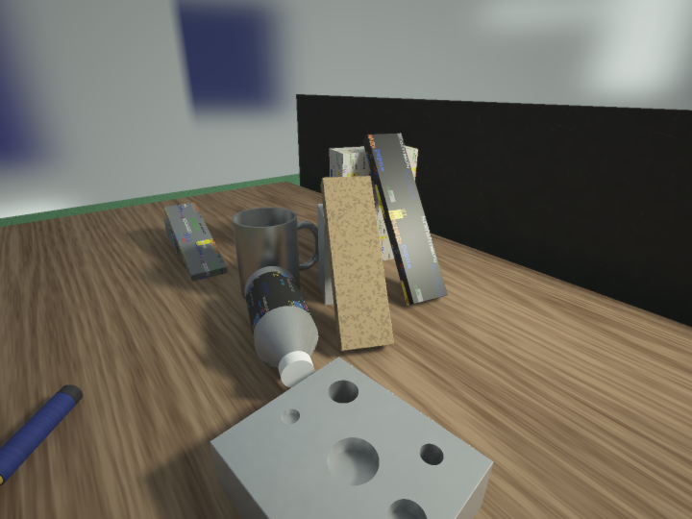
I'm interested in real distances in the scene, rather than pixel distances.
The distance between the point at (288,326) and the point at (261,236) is 14.0 centimeters.
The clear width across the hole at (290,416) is 1.3 centimeters.
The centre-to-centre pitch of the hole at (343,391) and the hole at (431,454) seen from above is 7.8 centimeters.
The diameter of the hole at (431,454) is 1.5 centimeters.
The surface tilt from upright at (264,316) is 53 deg.
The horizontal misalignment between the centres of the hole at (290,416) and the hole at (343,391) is 4.5 centimeters.
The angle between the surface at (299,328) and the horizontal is 39 deg.
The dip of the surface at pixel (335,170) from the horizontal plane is 90 deg.
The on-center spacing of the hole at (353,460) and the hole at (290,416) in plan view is 5.6 centimeters.
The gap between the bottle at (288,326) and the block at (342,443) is 1.3 centimeters.
